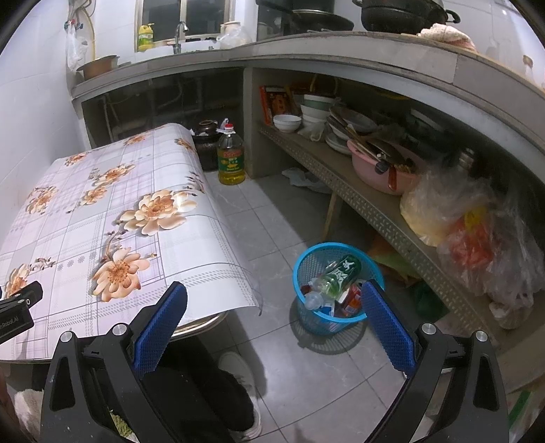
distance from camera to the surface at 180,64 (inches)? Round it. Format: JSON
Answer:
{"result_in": 33}
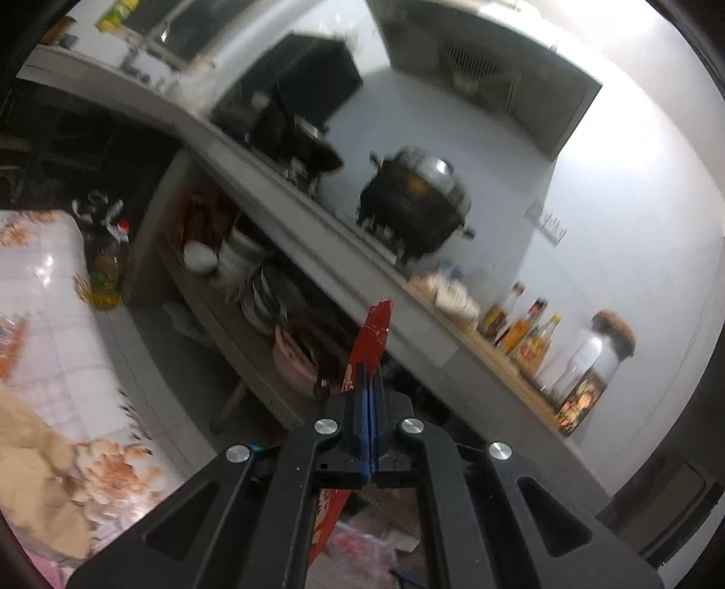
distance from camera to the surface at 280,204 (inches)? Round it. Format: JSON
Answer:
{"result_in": 20}
